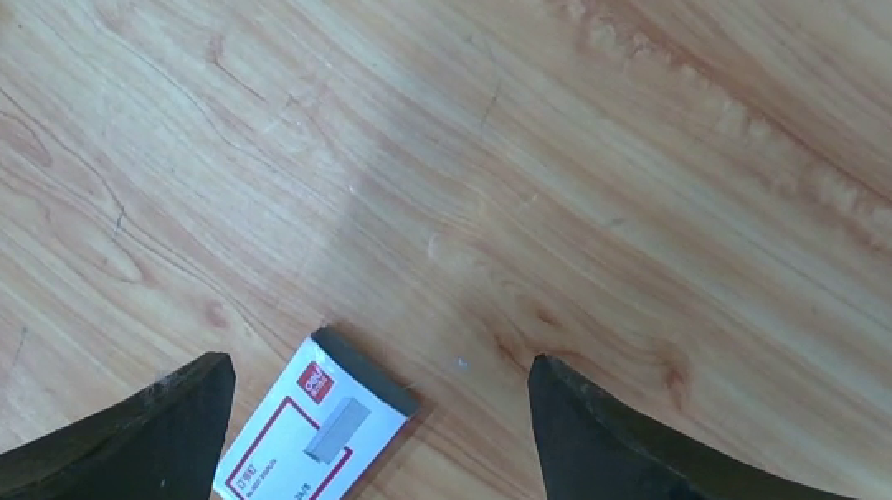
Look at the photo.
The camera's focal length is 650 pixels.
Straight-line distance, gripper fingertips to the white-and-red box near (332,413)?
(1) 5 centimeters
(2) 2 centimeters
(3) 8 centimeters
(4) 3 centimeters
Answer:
(1)
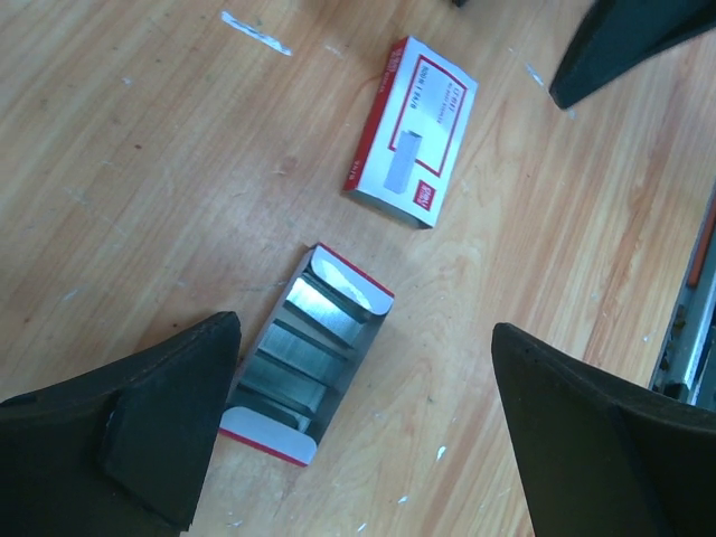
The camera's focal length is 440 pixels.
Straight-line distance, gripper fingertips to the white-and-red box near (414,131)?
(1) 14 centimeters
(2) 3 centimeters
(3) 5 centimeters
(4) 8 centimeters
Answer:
(4)
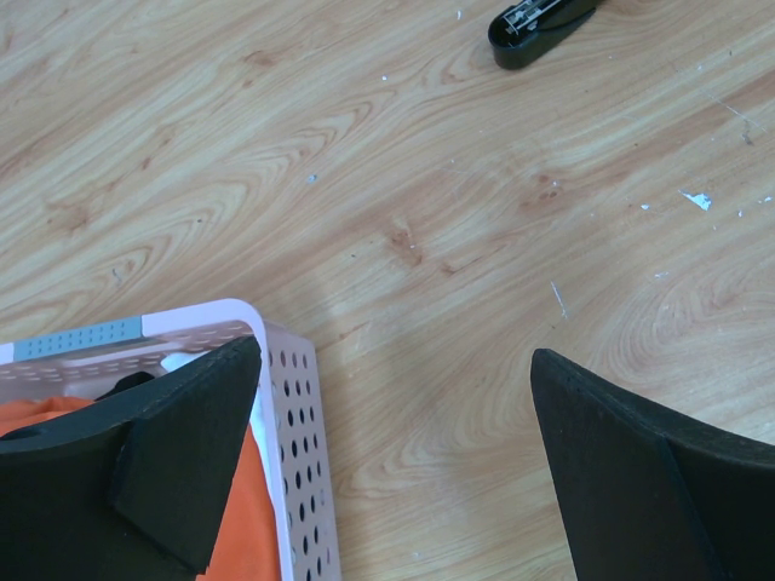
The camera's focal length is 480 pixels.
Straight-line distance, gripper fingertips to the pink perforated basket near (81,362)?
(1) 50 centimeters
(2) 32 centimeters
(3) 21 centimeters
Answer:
(3)
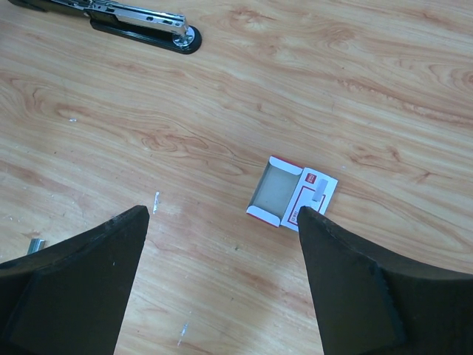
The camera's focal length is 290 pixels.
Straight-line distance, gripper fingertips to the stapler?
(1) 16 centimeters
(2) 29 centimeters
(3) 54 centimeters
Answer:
(2)
